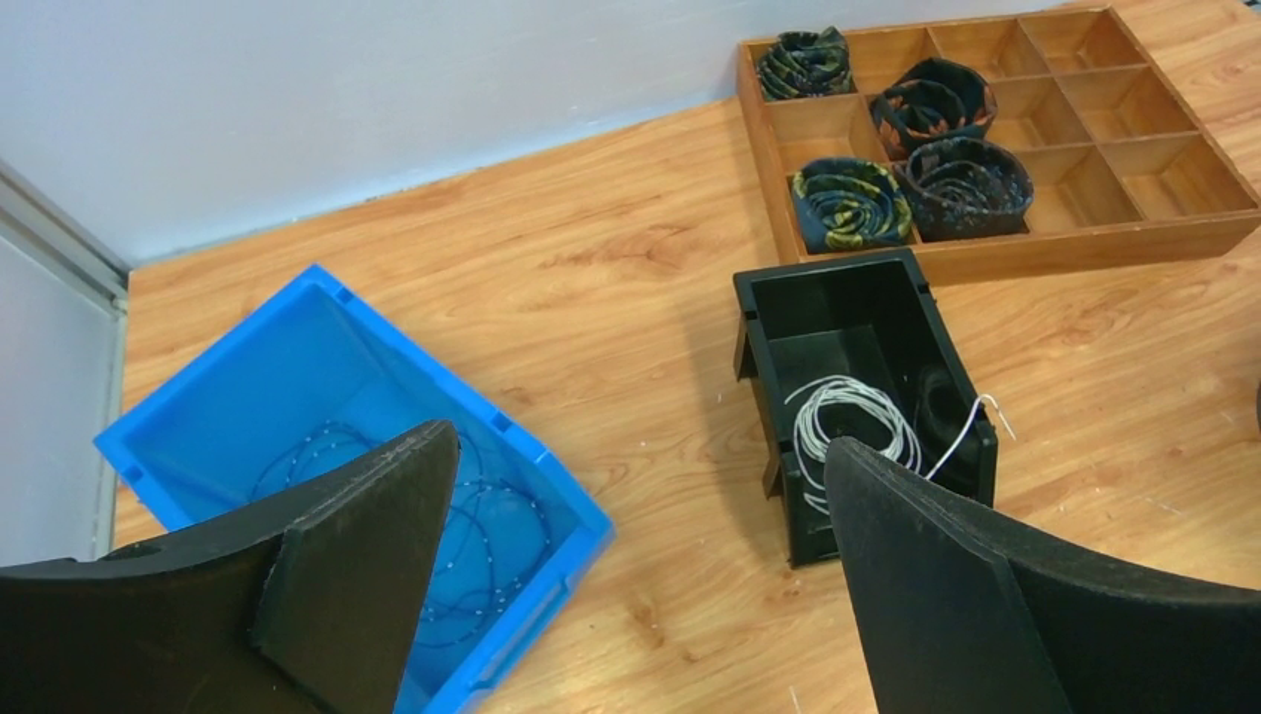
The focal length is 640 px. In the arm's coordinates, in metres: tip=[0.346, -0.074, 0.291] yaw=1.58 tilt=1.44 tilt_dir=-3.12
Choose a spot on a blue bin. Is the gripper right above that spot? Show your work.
Blue bin: pixel (313, 383)
Spot straight below the gripper: (676, 643)
Offset right in the picture ~ -0.240 m
Offset up in the picture ~ 0.150 m
Picture right, in the arm's axes = (cos(yaw), sin(yaw)) = (cos(1.58), sin(1.58)) = (-0.009, 1.000)
Picture up, in the arm's axes = (-sin(yaw), cos(yaw)) = (-1.000, -0.009)
Move = offset right * picture right + offset up * picture up = -0.240 * (-0.009, 1.000) + 0.150 * (-1.000, -0.009) = (-0.148, -0.241) m
New position = tip + move = (0.346, -0.074) + (-0.148, -0.241) = (0.198, -0.315) m
Length of the move = sqrt((-0.148)**2 + (-0.241)**2) = 0.283 m
Lined up (within 0.02 m)? 0.283 >= 0.02, so no
